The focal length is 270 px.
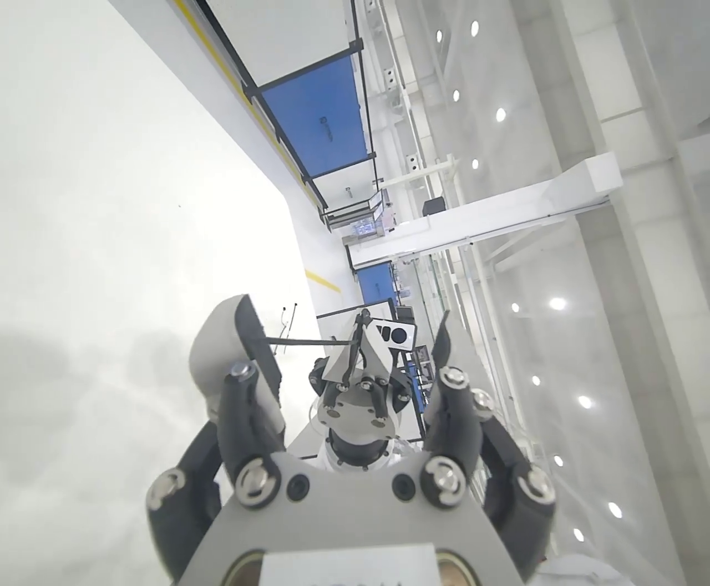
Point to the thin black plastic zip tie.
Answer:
[310,342]

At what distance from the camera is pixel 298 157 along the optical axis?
241.6 cm

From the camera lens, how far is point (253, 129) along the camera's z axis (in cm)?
182.1

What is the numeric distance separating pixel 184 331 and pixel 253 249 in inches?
9.68

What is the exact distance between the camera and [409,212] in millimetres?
4479

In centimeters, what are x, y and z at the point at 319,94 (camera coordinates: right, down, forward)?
(-20.9, -153.9, 180.4)

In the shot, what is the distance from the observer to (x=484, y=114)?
3217 millimetres

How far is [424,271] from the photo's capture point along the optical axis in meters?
4.75

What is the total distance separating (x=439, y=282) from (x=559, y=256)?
2.07 metres

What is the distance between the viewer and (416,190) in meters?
4.51

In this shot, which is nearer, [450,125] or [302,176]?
[302,176]

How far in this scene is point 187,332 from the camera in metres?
0.28

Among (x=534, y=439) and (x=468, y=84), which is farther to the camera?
(x=534, y=439)

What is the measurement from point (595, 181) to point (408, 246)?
1.77 metres

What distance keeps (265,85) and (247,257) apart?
1879mm

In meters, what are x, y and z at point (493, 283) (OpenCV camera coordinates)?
(2.327, -0.400, 4.069)

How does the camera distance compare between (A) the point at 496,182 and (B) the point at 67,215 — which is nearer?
(B) the point at 67,215

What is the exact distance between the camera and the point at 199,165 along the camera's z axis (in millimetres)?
376
